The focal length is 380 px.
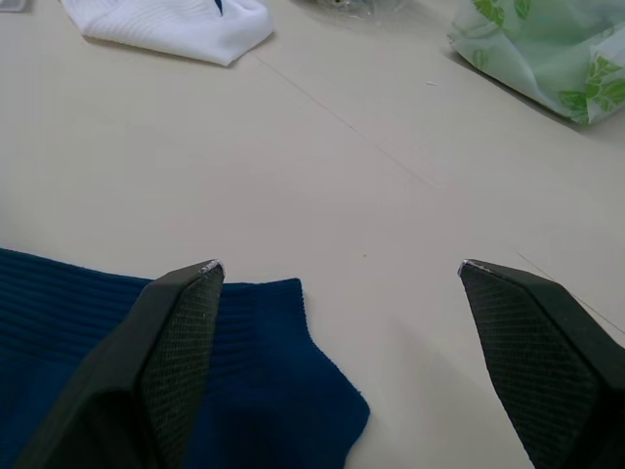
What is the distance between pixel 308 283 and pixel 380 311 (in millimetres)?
31

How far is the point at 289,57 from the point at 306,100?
0.058 meters

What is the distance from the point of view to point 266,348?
5.32 inches

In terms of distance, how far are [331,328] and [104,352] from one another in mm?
97

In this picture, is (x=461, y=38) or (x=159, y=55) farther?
(x=461, y=38)

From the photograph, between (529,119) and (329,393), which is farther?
(529,119)

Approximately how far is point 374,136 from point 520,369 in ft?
0.617

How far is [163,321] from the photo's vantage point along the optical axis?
0.066m

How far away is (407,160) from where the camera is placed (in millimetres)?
231

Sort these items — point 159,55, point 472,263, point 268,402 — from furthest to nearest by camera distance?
1. point 159,55
2. point 268,402
3. point 472,263

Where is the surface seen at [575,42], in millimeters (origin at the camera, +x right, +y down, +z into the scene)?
(214, -155, 303)

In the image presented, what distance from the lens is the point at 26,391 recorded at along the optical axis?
112 millimetres

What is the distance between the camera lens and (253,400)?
12.2 cm

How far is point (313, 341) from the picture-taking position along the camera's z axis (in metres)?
0.141

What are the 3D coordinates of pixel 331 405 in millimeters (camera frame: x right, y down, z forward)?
(7, 57, 126)

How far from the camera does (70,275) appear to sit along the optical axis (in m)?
0.136

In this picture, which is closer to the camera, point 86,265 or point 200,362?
point 200,362

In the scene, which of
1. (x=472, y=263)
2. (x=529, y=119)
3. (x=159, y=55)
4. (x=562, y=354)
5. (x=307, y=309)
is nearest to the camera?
(x=562, y=354)

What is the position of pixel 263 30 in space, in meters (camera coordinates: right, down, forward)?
(-0.037, -0.157, 0.292)

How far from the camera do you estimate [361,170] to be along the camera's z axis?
215 mm

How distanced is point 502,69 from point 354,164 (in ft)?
0.689

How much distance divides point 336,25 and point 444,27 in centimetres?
13.8

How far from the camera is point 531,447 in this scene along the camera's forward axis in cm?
7.1
